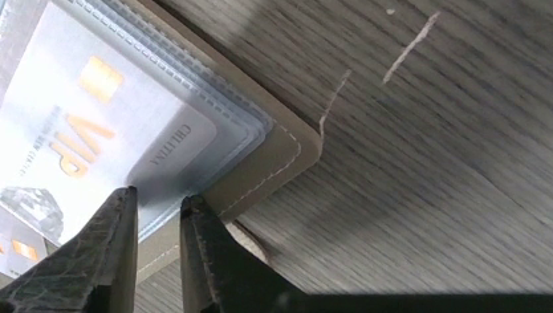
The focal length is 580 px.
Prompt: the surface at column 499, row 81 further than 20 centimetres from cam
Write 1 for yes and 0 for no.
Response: 0

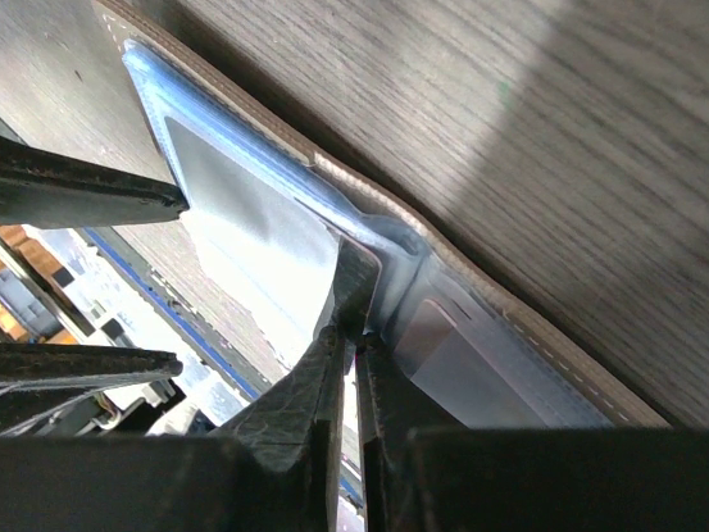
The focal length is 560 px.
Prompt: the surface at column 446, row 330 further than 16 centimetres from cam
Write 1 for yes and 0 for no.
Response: 0

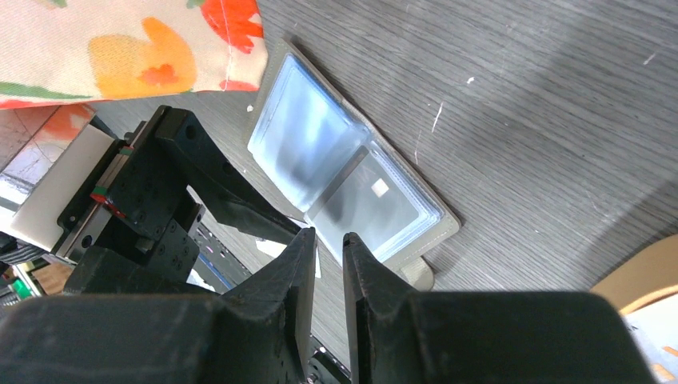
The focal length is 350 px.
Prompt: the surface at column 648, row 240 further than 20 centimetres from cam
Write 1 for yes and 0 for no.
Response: 0

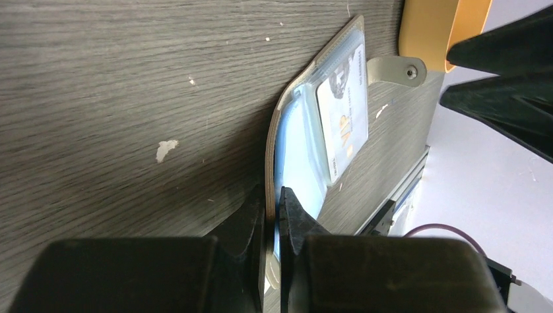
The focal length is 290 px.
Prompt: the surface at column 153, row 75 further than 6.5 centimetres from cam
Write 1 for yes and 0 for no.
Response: 1

